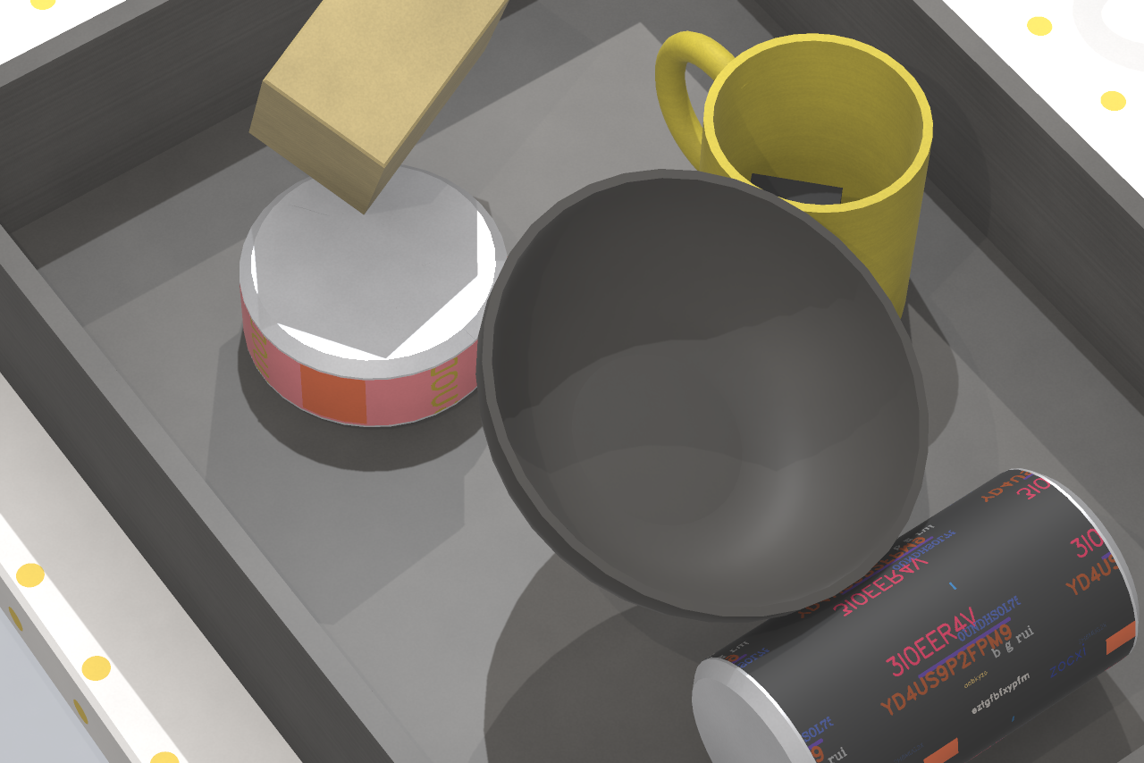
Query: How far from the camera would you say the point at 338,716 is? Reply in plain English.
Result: The point at 338,716 sits about 1.038 m away.
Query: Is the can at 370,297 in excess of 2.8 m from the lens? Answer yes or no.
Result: No.
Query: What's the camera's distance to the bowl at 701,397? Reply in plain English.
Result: I'd say 1.109 m.
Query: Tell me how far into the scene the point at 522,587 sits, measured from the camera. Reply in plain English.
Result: Roughly 1.130 m from the viewpoint.
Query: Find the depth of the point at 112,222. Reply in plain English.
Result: The depth is 1.206 m.
